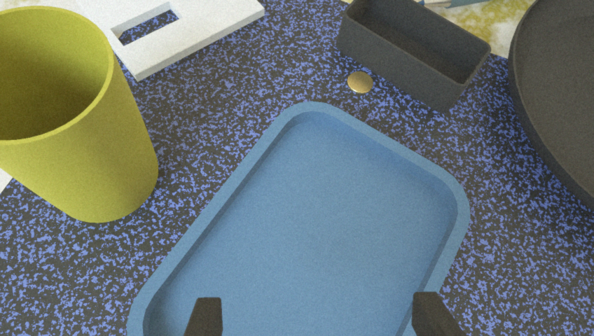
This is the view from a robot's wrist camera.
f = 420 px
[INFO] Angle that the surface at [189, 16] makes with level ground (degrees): 0
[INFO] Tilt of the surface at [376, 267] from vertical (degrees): 90
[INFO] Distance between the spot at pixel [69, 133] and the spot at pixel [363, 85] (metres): 0.208
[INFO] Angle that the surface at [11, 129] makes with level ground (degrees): 89
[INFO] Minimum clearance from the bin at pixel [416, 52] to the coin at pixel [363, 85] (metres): 0.006
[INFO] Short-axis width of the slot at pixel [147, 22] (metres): 0.020
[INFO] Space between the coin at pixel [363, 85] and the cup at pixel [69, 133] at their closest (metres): 0.146
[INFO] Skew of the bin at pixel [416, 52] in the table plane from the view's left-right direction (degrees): 36
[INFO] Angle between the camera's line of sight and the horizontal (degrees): 64
